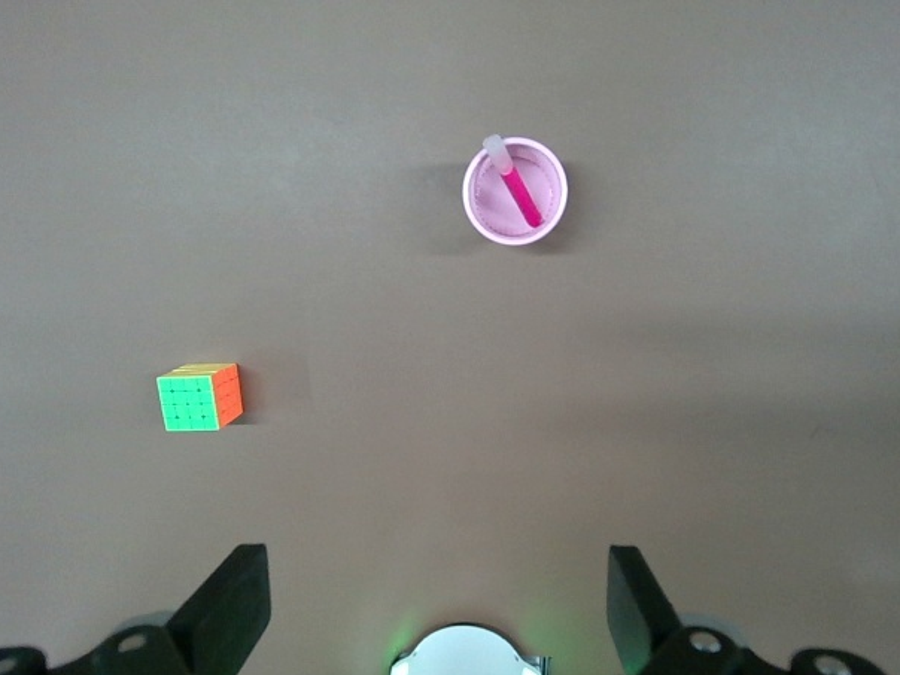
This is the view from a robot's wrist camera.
- Does the pink marker appear on the left or right relative to the tool tip?
- Looks like right.
- image from the wrist: is it up or down to get on the pink marker
- The gripper should go up.
- Can you tell how far the pink marker is from the camera in cm?
- It's roughly 47.6 cm from the lens.
